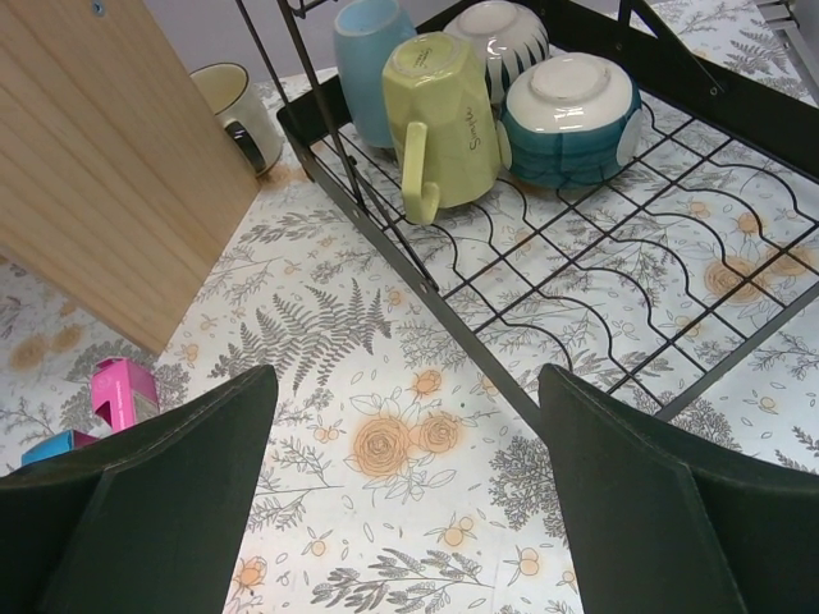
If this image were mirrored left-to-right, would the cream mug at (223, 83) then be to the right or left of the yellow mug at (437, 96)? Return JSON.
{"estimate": "right"}
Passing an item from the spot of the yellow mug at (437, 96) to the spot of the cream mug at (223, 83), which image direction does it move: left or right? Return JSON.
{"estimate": "left"}
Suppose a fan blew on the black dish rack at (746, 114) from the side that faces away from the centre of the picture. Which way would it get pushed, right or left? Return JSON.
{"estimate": "left"}
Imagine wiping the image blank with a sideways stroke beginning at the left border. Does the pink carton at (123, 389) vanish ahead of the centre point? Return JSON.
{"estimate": "yes"}
